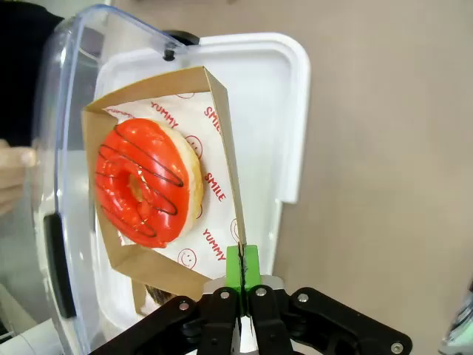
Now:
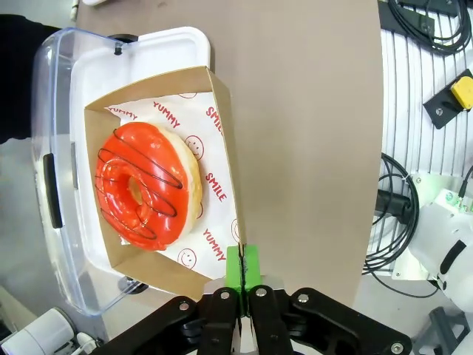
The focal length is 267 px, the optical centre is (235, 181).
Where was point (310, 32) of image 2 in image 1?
[434, 70]
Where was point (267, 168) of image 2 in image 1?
[367, 245]
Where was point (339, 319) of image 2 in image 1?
on the gripper
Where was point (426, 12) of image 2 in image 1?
out of view
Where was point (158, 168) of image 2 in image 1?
moved
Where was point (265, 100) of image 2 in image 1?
[377, 154]
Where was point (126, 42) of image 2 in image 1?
[183, 44]
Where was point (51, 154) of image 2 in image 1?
[57, 215]
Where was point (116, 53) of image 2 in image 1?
[166, 58]
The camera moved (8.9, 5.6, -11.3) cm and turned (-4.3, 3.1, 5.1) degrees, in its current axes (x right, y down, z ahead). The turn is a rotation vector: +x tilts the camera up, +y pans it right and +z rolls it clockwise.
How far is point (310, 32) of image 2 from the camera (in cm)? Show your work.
In image 1: (434, 70)
Lens distortion: too large to triangulate
Estimated depth ≈ 33.5 cm
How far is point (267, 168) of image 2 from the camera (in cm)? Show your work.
In image 1: (367, 245)
Lens distortion: too large to triangulate
Estimated depth ≈ 39.4 cm
